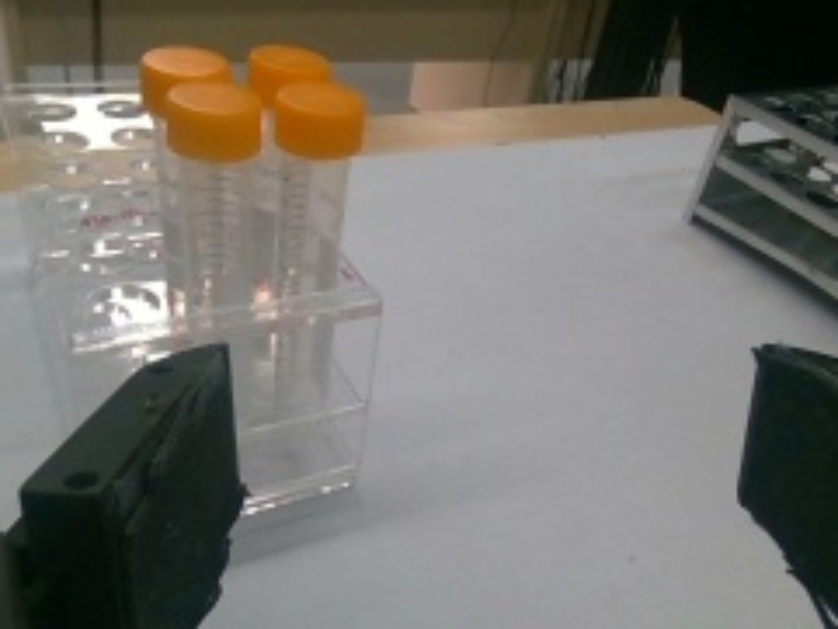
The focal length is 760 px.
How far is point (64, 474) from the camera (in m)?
0.068
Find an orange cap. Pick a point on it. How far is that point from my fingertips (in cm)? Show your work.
Where the fingertips would meet: pixel (480, 395), depth ≈ 11.2 cm
Orange cap: pixel (210, 116), depth ≈ 15.8 cm
Forward = object depth − fingertip depth = 15.8 − 11.2 = 4.6 cm
Right of the fingertips ≈ -5.2 cm
Down from the fingertips ≈ -5.8 cm
Straight-line distance = √(forward² + right² + down²) = √(4.6² + (-5.2)² + (-5.8)²) = 9.0 cm
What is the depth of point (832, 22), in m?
1.152
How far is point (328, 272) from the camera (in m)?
0.202
